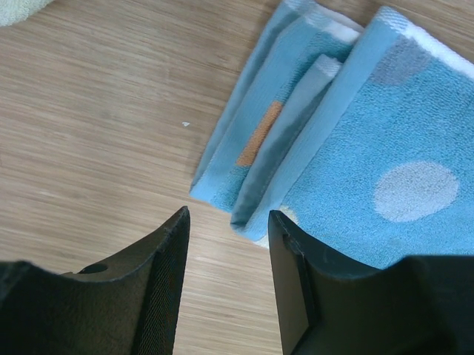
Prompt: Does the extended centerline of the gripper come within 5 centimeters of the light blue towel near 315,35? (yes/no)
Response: no

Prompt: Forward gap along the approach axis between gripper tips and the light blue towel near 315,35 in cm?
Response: 5.1 centimeters

